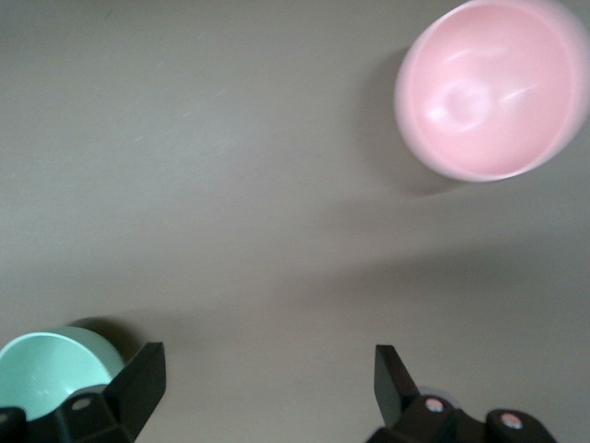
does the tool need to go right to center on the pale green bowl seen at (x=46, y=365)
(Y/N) N
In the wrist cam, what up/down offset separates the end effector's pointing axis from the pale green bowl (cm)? Down by 13.0 centimetres
